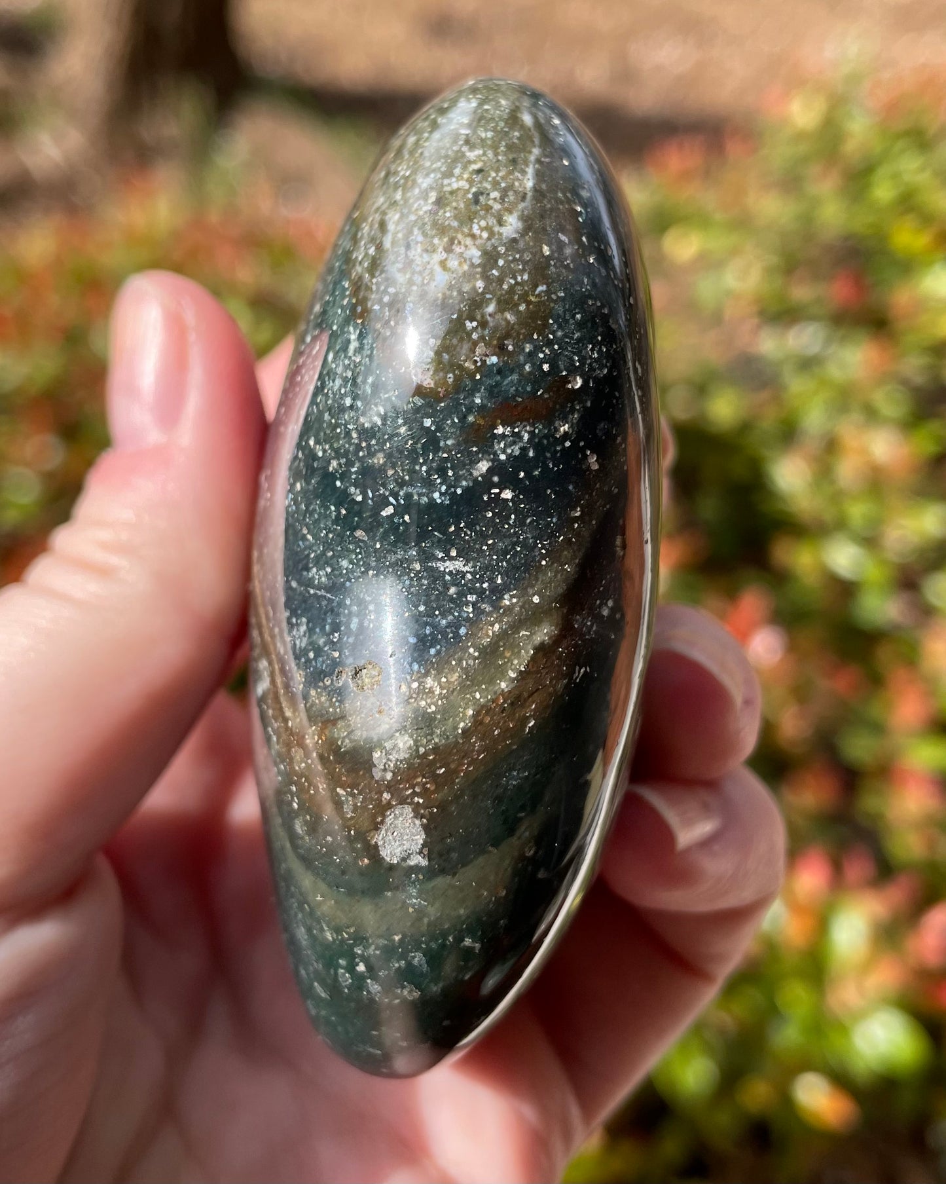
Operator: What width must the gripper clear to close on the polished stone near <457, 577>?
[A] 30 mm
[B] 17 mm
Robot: [A] 30 mm
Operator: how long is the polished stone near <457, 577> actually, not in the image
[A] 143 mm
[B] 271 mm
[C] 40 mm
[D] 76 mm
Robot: [D] 76 mm
